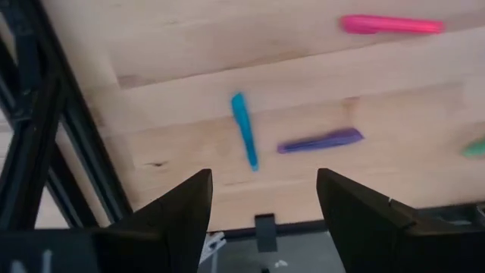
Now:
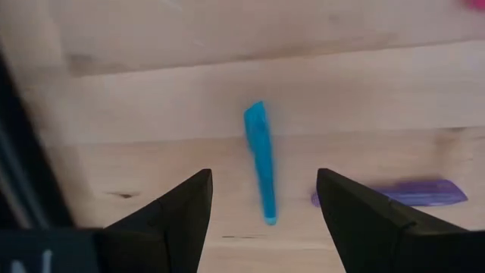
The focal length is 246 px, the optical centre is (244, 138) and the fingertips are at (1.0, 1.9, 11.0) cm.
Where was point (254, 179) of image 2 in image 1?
[241, 142]
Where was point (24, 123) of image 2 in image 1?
[90, 123]
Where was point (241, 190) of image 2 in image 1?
[234, 150]
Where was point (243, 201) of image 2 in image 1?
[236, 157]
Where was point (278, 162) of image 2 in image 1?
[255, 130]
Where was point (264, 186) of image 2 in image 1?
[248, 146]
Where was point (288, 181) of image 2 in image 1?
[263, 141]
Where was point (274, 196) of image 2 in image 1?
[255, 151]
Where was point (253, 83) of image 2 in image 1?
[234, 82]
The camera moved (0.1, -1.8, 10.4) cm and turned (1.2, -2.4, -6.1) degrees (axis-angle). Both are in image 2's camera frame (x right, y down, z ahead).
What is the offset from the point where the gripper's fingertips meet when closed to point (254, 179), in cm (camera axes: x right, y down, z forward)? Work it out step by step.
Same point in image 1: (241, 142)
Lens distortion: small
Corrected for the turn = (241, 142) rotated by (-1.2, 2.4, 6.1) degrees = (251, 147)
Disparity in y = 147 − 179 = -32 px
Pixels from centre = 147 − 138 = 9 px
Depth = (focal length × move down − pixels from centre × move ahead) / disparity = (246 × (-1.8) − 9 × 10.4) / (-32) = (-442.8 − 93.6) / (-32) = -536.4 / (-32) = 16.8 cm
Right of the camera = (x − centre x) × depth / focal length = (254 − 244) × 16.8 / 246 = 0.7 cm
Down from the camera = (y − centre y) × depth / focal length = (179 − 138) × 16.8 / 246 = 2.8 cm
Offset = (right, down, depth) − fingertips = (0.7, 2.8, 16.8) − (1.0, 1.9, 11.0) = (-0.3, 0.9, 5.8) cm
Would the fingertips close on that exact spot? no
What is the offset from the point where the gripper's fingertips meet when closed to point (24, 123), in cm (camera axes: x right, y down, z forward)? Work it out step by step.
Same point in image 1: (90, 123)
Lens distortion: small
Corrected for the turn = (90, 123) rotated by (-1.2, 2.4, 6.1) degrees = (106, 113)
Disparity in x = 106 − 24 = 82 px
Pixels from centre = 106 − 244 = -138 px
Depth = (focal length × move right − pixels from centre × move ahead) / disparity = (246 × 0.1 − (-138) × 10.4) / 82 = (24.6 − (-1435.2)) / 82 = 1459.8 / 82 = 17.8 cm
Right of the camera ≈ -16.1 cm
Down from the camera ≈ -1.2 cm
Offset = (right, down, depth) − fingertips = (-16.1, -1.2, 17.8) − (1.0, 1.9, 11.0) = (-17.1, -3.1, 6.8) cm
Would the fingertips close on that exact spot? no
